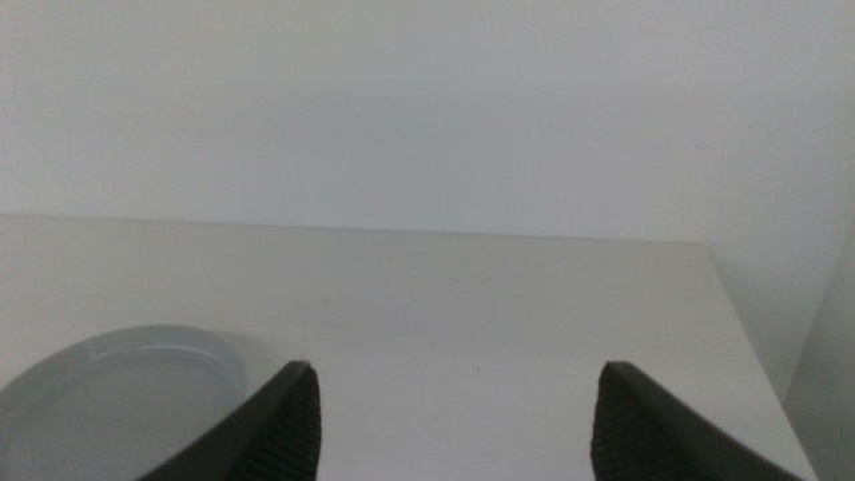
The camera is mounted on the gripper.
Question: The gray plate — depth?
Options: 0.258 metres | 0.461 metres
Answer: 0.461 metres

